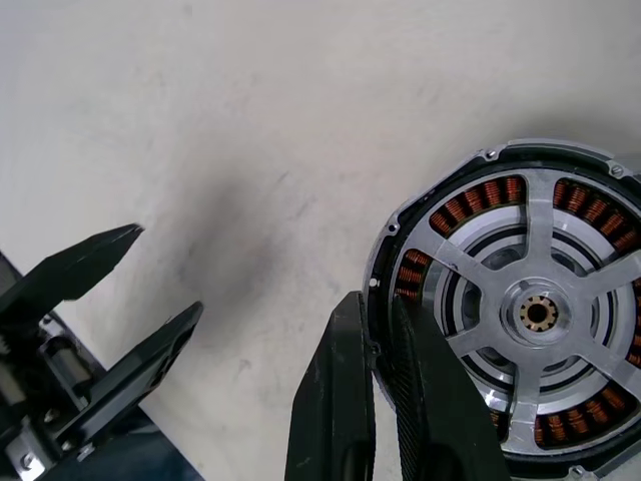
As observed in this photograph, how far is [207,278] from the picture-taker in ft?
0.71

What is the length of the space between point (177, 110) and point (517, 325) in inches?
8.51

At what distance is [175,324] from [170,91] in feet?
0.49

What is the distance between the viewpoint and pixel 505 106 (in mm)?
145

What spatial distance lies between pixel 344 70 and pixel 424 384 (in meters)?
0.15

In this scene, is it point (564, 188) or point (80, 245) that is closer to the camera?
point (564, 188)

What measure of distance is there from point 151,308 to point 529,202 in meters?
0.21

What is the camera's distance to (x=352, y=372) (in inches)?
2.73

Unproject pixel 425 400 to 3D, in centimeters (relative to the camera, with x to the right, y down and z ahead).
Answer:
(1.8, 2.6, 6.4)

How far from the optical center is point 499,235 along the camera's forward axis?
93 mm

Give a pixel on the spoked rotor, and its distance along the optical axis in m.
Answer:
[548, 262], 0.088 m

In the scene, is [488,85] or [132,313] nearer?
[488,85]

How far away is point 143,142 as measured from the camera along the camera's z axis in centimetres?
24.8

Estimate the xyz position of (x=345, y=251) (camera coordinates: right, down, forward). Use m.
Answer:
(0.013, 0.005, 0.180)

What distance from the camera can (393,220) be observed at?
0.10 meters

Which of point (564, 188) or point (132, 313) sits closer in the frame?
point (564, 188)

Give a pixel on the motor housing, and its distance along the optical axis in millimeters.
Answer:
(521,331), 89 millimeters

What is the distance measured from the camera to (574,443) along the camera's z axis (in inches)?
3.48

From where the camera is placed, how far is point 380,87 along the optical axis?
6.64 inches
